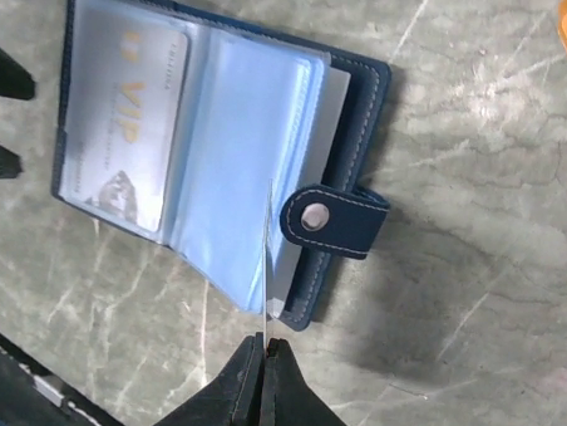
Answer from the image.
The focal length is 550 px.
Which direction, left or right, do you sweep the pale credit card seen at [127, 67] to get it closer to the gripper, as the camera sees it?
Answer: right
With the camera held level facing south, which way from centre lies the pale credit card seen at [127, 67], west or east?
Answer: east
